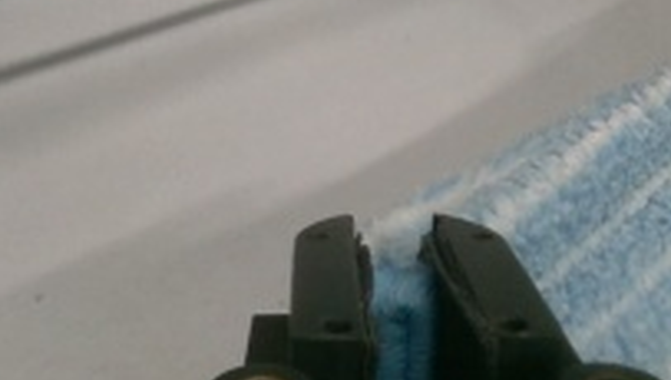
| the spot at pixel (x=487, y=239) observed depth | 10 centimeters |
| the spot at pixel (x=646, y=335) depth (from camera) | 13 centimeters |
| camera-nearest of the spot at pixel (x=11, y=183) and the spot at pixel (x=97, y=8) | the spot at pixel (x=11, y=183) |
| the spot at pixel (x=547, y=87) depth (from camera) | 19 centimeters |
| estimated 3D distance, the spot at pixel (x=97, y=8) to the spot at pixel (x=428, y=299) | 10 centimeters |
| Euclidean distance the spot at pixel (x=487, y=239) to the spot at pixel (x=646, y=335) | 5 centimeters |
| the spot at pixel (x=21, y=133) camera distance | 13 centimeters |
